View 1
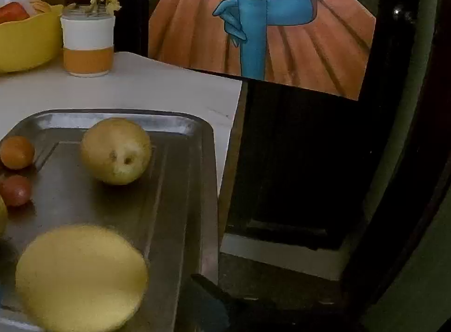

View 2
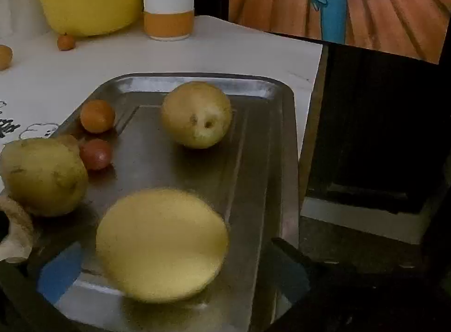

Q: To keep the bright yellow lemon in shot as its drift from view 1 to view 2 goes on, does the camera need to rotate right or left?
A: right
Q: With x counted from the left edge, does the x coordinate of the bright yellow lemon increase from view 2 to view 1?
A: no
